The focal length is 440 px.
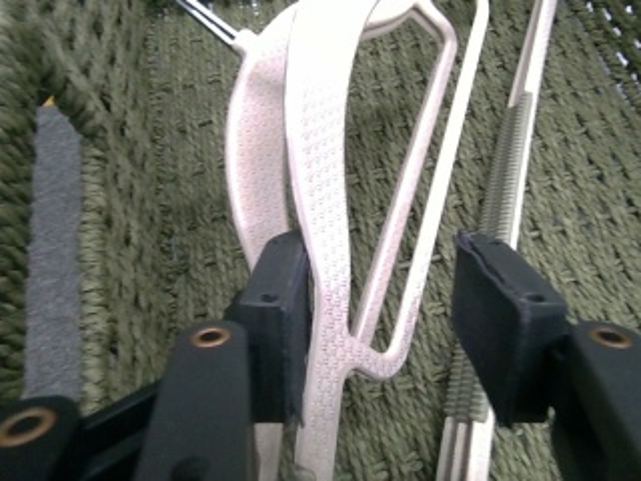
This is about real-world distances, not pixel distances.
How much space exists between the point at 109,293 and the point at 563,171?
8.11 inches

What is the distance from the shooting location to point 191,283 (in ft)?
0.634

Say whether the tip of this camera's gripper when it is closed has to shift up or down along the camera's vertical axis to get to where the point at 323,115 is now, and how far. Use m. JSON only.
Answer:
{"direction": "up", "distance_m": 0.034}

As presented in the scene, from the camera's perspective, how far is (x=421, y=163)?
17.1 cm

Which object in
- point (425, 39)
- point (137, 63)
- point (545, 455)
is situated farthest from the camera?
point (425, 39)

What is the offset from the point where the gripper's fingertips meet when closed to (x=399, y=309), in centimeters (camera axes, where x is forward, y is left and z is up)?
(6.1, -1.8, -2.0)

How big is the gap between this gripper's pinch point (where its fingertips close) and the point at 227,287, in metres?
0.097

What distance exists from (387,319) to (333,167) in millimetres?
109

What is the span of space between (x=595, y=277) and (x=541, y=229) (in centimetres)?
3.1

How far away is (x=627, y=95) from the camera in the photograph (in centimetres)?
22.6

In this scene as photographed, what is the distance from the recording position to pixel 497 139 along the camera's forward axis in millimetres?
218

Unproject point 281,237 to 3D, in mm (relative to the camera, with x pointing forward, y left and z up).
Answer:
(101, 9, 1)

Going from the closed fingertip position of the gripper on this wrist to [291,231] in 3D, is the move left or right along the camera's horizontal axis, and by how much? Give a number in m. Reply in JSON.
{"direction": "left", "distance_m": 0.021}

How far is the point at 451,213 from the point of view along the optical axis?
0.667ft

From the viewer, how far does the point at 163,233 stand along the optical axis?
203mm

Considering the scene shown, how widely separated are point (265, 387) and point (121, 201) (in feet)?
0.328

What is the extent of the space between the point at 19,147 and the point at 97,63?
0.074 m

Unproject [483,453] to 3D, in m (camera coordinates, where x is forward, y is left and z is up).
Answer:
(0.156, -0.060, -0.078)

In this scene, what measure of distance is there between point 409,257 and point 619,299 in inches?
3.71

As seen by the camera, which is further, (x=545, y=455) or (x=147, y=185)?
(x=147, y=185)

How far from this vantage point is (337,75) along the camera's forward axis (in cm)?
9.1

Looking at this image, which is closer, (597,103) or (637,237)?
(637,237)

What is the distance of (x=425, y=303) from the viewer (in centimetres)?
18.8

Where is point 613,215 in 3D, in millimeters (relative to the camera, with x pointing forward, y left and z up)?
(201, -140, 12)

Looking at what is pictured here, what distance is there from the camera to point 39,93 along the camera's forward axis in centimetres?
10.9

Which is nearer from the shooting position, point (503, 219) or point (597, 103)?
point (503, 219)

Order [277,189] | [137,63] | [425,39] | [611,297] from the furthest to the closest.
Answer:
[425,39] → [137,63] → [611,297] → [277,189]
